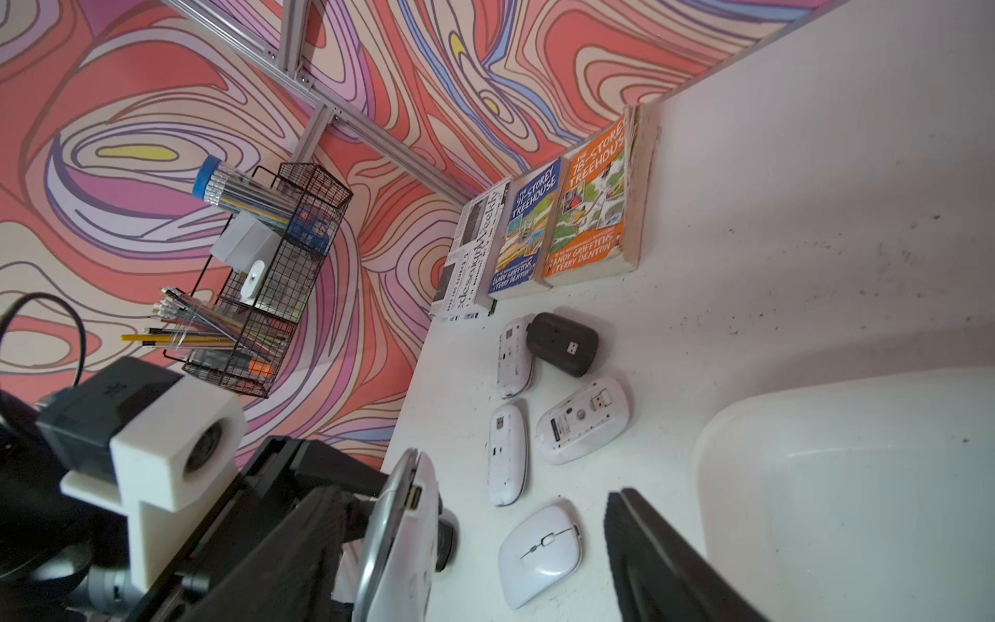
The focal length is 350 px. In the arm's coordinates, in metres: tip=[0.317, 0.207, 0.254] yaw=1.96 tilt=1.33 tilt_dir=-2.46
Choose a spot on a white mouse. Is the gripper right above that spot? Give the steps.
White mouse: pixel (540, 547)
Spot straight below the gripper: (788, 588)
Offset right in the picture ≈ -0.182 m
Offset up in the picture ≈ 0.040 m
Picture right, in the arm's axes = (cos(yaw), sin(yaw)) = (cos(1.96), sin(1.96)) = (-0.379, 0.925)
Picture up, in the arm's axes = (-sin(yaw), cos(yaw)) = (-0.925, -0.379)
Move = offset right × picture right + offset up × picture up = -0.182 × (-0.379, 0.925) + 0.040 × (-0.925, -0.379) = (0.032, -0.184) m
Target = tip + move = (0.317, 0.207) + (0.032, -0.184) = (0.349, 0.023) m
Distance to move = √(0.032² + (-0.184)²) = 0.187 m
Lined up (within 0.02 m)? 0.187 ≥ 0.02, so no
